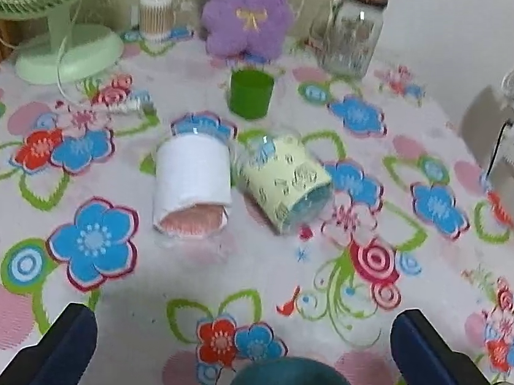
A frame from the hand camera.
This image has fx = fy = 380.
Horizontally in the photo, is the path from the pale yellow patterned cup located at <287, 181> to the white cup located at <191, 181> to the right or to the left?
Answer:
left
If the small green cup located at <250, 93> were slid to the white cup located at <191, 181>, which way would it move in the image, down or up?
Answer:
down
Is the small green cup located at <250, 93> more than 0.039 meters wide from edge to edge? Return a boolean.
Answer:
true
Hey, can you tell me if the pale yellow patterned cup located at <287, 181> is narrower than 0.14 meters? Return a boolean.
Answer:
true
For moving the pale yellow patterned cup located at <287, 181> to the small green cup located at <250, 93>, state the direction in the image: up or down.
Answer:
up
